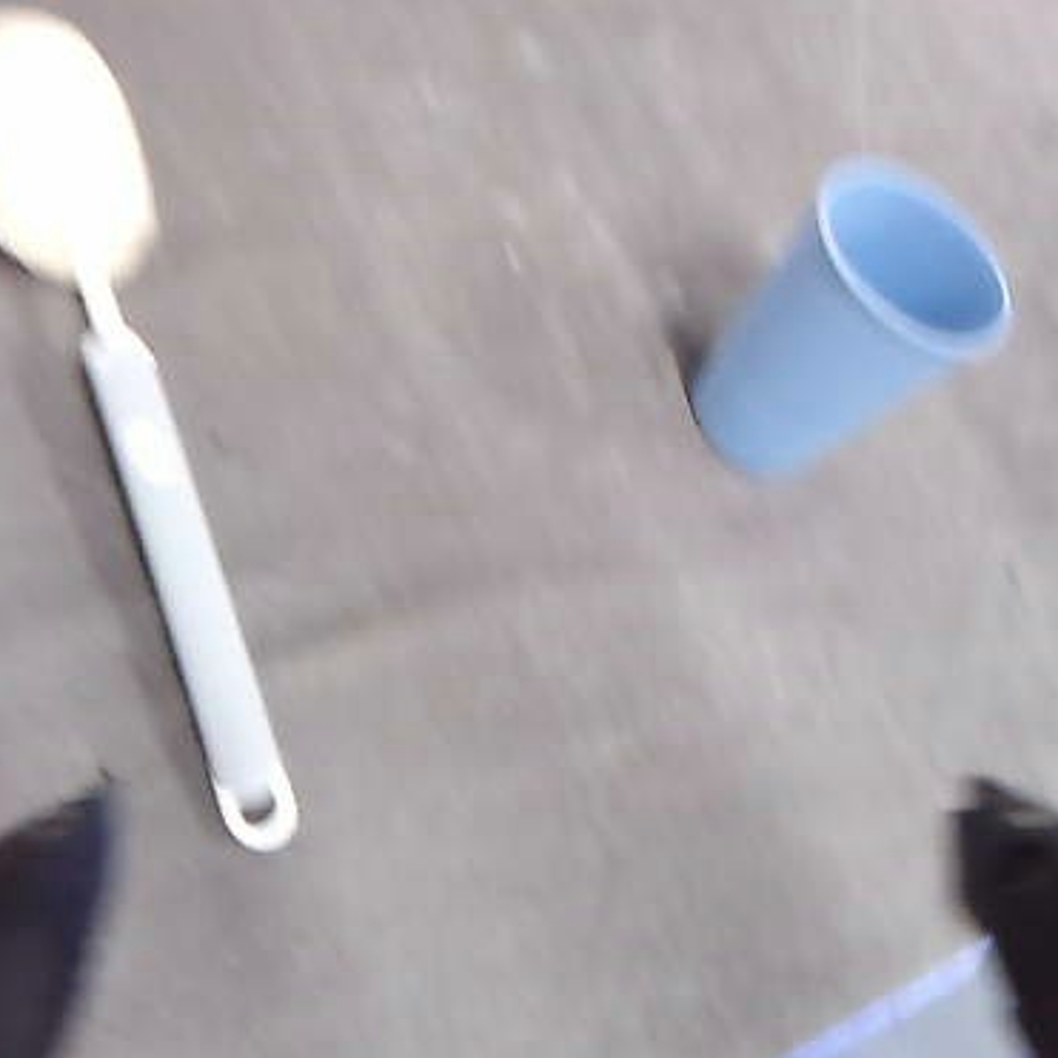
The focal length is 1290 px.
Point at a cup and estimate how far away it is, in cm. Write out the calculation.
Location: (834, 349)
Edges: (690, 393), (971, 224)
Size in the image = √((971 - 690)² + (393 - 224)²) = 328 px
Actual size ≈ 12.0 cm
Depth = focal length · actual size / size in the image = 1290 · 12.0 / 328 = 47.2 cm
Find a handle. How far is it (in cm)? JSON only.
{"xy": [255, 802], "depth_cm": 36.3}
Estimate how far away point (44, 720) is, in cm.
34.9
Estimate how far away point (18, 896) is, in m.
0.110
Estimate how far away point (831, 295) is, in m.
0.439
